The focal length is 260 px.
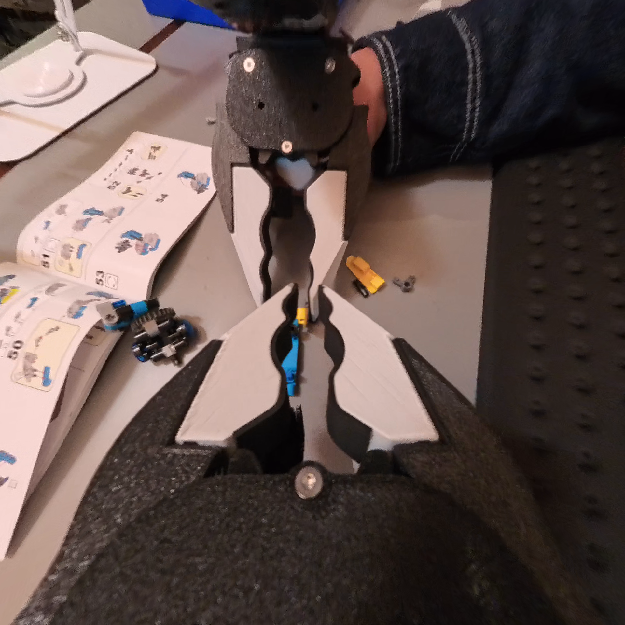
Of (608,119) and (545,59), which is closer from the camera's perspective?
(545,59)

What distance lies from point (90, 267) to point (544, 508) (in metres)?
0.342

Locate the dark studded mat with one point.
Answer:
(558, 338)

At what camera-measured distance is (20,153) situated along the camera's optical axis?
0.906 ft

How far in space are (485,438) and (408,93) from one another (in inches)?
9.74

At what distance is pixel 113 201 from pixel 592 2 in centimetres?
40.4

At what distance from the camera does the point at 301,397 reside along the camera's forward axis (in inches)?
7.19

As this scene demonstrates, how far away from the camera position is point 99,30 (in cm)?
37.7

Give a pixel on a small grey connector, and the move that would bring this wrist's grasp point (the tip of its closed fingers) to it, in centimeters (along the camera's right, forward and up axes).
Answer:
(405,283), offset (7.4, 5.7, 0.9)

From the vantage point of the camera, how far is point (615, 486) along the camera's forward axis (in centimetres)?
13.8

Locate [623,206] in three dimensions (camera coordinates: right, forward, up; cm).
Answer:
(24.4, 20.6, 8.3)

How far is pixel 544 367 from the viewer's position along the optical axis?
0.166 meters

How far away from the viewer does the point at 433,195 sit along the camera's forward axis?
250mm

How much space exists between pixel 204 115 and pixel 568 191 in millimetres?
369

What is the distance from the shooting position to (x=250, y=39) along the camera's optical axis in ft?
0.455

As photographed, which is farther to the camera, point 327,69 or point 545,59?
point 545,59

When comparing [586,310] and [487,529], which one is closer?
[487,529]

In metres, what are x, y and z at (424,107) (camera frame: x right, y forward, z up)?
(0.090, 0.210, 0.164)

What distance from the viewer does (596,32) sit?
0.190 m
